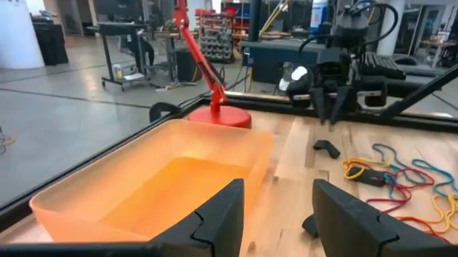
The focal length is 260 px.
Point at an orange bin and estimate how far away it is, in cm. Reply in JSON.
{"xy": [125, 197], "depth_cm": 34.8}
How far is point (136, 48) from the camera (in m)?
3.722
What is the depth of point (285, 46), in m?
1.005
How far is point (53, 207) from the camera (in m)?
0.261
